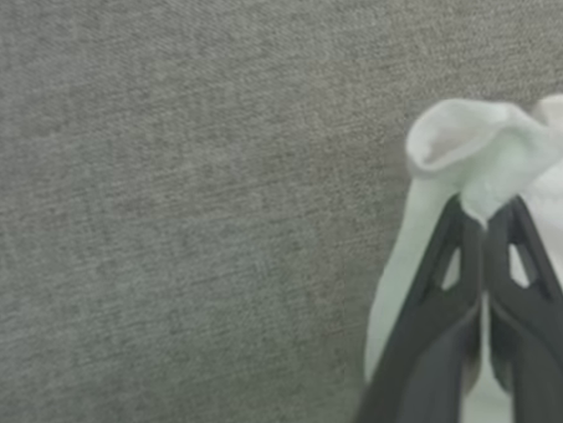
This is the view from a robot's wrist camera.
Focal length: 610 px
Q1. How far off is the spot at x=362, y=320 from the spot at x=46, y=154?
[a] 0.045 meters
[b] 0.074 meters
[c] 0.028 meters
[d] 0.122 meters
A1. [b]

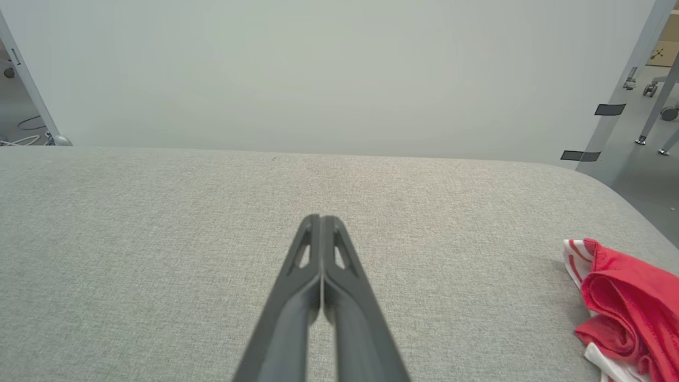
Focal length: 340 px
Q2. How far off is the spot at x=311, y=137 from the spot at x=277, y=258?
[a] 0.771 meters
[b] 0.435 meters
A2. [b]

